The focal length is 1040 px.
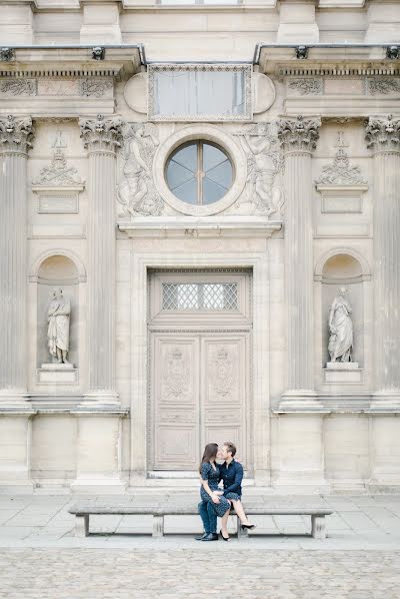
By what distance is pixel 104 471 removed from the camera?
19.3 metres

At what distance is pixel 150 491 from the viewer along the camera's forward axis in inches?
763

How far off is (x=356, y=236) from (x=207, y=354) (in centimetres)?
371

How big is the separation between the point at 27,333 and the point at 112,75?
5.26 meters

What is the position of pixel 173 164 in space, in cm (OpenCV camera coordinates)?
(-53, -270, 2069)

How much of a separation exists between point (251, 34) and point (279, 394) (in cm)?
713

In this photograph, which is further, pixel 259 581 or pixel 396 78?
pixel 396 78

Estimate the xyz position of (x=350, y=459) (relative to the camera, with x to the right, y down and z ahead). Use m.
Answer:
(2.84, 3.03, 19.58)

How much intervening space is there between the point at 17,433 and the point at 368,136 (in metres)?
8.79

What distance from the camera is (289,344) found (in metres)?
19.6

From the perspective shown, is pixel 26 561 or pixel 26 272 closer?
pixel 26 561

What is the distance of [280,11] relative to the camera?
66.4 feet

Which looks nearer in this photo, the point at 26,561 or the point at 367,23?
the point at 26,561

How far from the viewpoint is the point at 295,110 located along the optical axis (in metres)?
20.0

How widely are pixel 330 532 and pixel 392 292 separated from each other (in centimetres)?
620

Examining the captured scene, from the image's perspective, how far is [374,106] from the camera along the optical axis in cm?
2006

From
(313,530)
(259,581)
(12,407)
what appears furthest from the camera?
(12,407)

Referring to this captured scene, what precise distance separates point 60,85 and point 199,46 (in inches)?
112

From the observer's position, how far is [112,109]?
2011 centimetres

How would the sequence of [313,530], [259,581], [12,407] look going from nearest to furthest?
[259,581]
[313,530]
[12,407]

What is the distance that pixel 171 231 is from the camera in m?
20.0

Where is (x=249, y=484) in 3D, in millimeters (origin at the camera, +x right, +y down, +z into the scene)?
(935, 3504, 19609)

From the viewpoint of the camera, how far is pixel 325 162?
2031 centimetres
